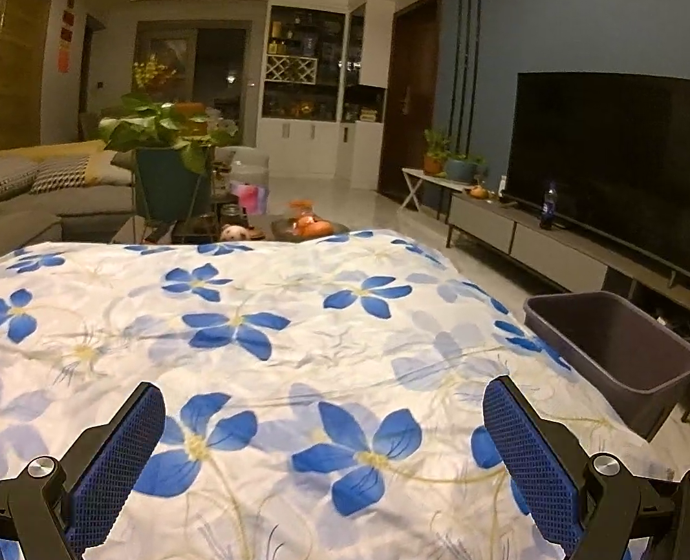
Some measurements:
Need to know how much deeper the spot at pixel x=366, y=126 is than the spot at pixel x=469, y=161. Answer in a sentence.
Measured from the camera, the spot at pixel x=366, y=126 sits behind the spot at pixel x=469, y=161 by 1.76 m.
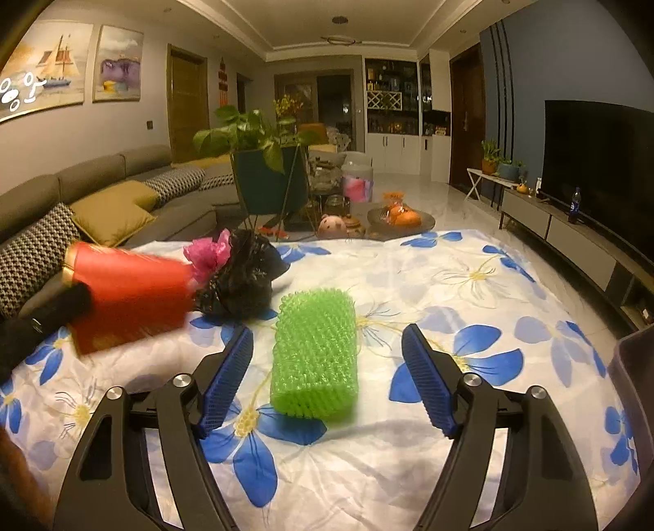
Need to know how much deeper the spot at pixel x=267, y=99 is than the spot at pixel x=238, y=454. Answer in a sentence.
Measured from the camera, the spot at pixel x=267, y=99 sits behind the spot at pixel x=238, y=454 by 4.09 m.
